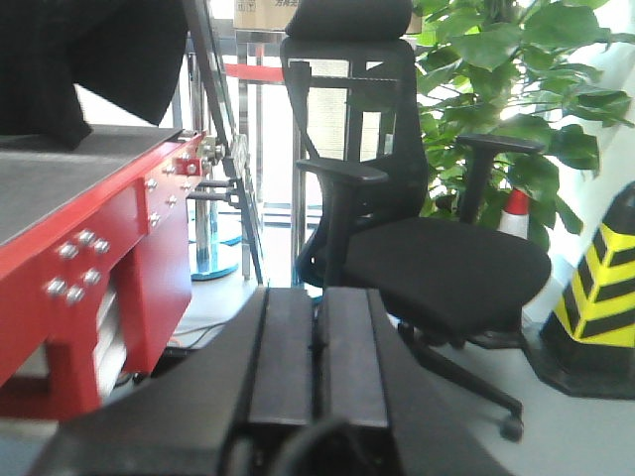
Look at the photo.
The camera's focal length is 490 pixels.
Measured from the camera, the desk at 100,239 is 0.560 meters away.
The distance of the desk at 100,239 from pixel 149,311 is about 0.275 meters.
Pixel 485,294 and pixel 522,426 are 0.440 meters apart.
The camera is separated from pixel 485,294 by 1.061 meters.
